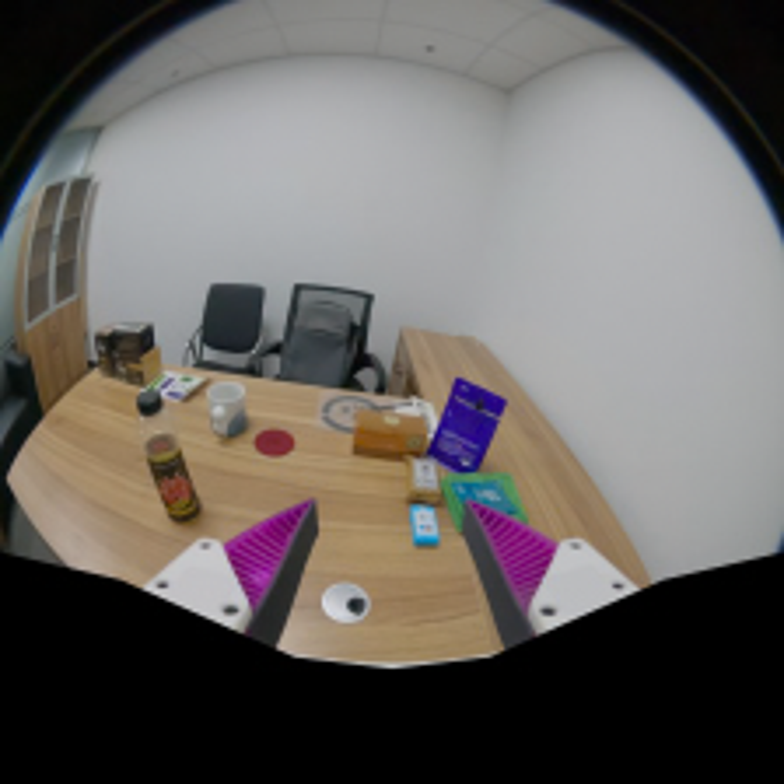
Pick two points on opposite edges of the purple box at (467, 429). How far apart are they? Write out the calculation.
Physical span ≈ 11.4 cm
Edges: (443, 420), (492, 439)
Apparent span = sqrt((492 - 443)^2 + (439 - 420)^2) = 53 px
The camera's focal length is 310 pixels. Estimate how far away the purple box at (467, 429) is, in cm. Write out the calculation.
Depth = focal length * physical span / apparent span = 310 * 11.4 / 53 = 66.7 cm
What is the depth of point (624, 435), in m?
0.661
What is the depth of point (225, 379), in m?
0.799
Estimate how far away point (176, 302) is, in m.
1.621
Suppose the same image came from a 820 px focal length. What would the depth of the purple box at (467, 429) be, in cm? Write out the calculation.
Depth = focal length * physical span / apparent span = 820 * 11.4 / 53 = 176.4 cm
